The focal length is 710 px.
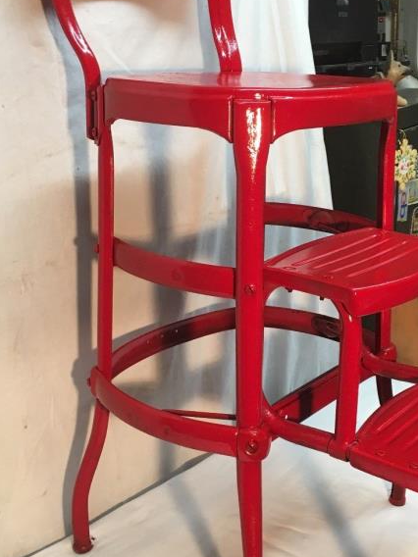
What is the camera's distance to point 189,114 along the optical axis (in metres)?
0.69

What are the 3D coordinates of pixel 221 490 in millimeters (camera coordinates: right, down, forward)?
(19, 320, 1082)

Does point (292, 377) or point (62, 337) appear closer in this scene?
point (62, 337)

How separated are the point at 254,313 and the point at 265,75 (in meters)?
0.34

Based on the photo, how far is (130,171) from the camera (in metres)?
1.02

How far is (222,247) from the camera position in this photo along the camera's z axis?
3.88 feet

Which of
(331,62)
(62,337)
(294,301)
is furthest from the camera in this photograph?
(331,62)

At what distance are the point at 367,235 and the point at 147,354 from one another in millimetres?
327

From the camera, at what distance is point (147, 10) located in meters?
1.00

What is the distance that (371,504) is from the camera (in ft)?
3.36

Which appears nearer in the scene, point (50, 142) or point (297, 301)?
point (50, 142)

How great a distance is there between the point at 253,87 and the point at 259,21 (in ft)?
1.75

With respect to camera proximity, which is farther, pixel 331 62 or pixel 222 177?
pixel 331 62

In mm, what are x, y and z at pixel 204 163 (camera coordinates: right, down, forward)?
(-6, -181, 1121)

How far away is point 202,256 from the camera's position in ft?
3.78

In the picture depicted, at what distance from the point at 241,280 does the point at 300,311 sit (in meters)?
0.36

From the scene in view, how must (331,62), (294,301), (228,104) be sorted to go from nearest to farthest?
(228,104) < (294,301) < (331,62)

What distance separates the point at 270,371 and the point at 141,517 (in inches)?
15.3

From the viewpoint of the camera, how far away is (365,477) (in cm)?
109

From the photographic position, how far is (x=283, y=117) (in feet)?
2.19

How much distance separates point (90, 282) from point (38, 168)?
7.0 inches

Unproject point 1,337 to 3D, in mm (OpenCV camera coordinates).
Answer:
(-258, 74, 913)

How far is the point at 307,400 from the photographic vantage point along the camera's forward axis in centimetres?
89
